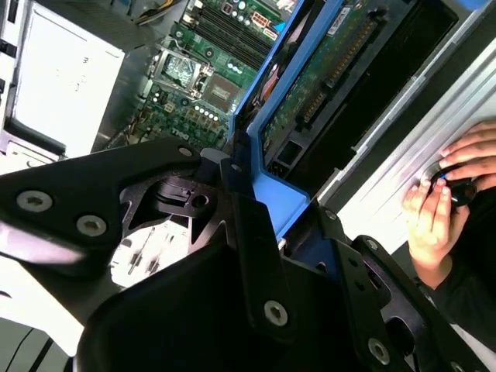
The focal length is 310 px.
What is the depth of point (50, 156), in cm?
30.9
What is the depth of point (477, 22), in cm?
24.1
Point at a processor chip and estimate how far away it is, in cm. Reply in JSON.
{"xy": [221, 92], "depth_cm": 41.9}
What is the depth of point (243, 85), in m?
0.416
